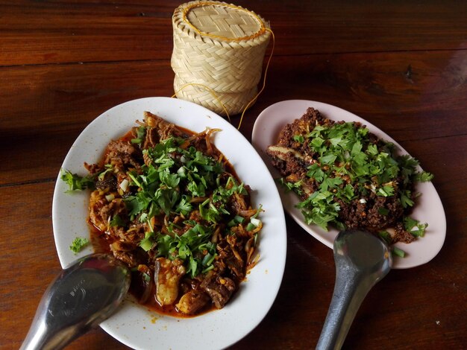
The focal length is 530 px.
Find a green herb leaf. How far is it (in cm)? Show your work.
Pixel: (77, 181)
Opposite edges: (60, 176), (95, 186)
Size in pixels = sqrt((95 - 60)**2 + (186 - 176)**2) = 36 px
Real size ~ 3.4 cm
Depth = focal length * real size / size in pixels = 530 * 3.4 / 36 = 50.1 cm
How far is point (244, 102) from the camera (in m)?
0.636
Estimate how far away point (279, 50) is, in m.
0.753
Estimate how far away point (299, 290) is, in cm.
50.6
